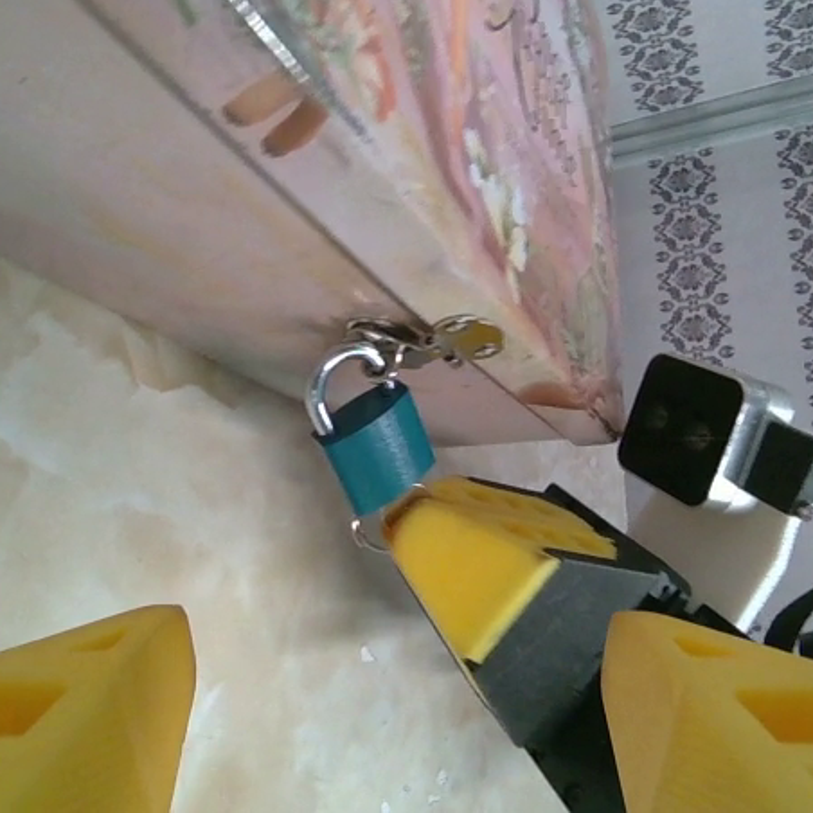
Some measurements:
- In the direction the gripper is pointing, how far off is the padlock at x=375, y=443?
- 70 millimeters
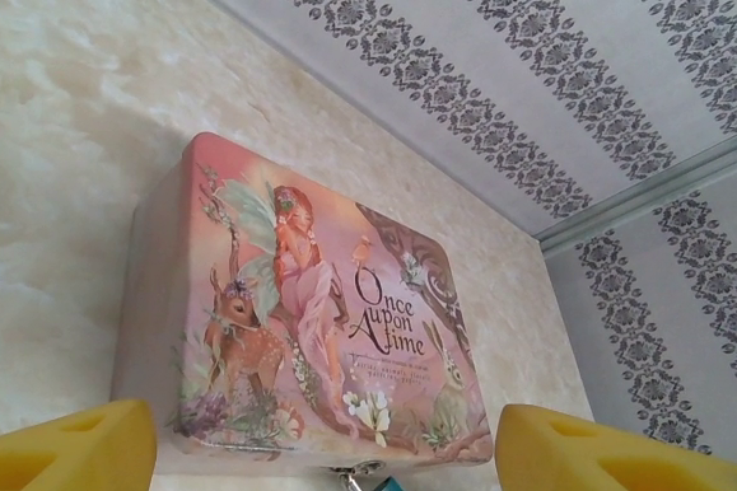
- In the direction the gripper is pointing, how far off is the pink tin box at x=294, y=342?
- 149 millimeters
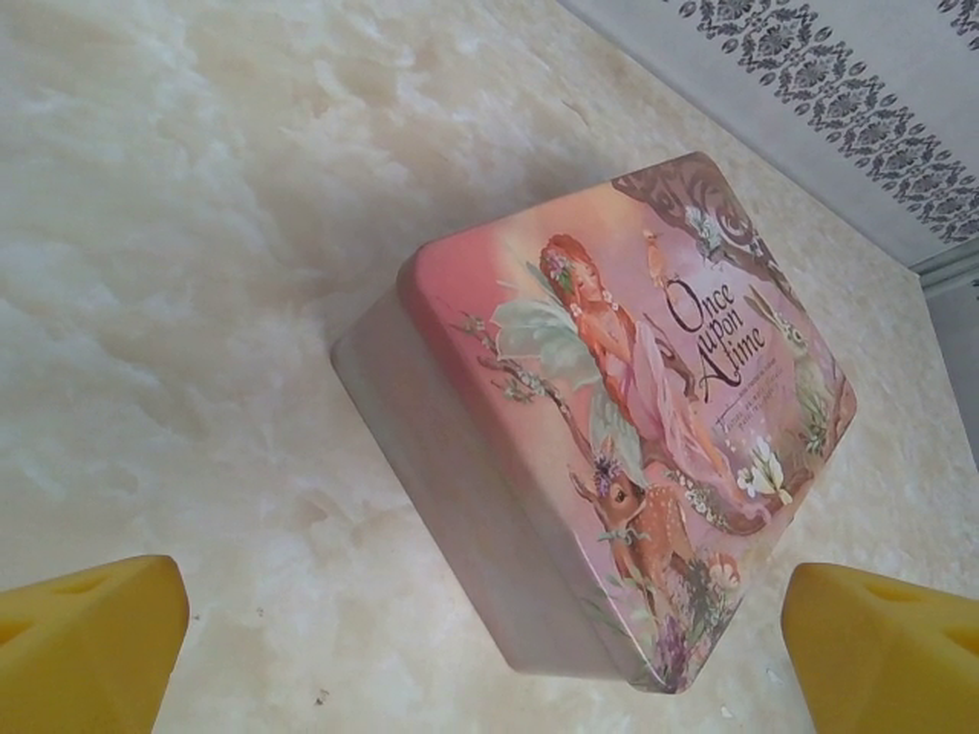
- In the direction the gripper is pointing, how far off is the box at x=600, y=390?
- 134 millimeters
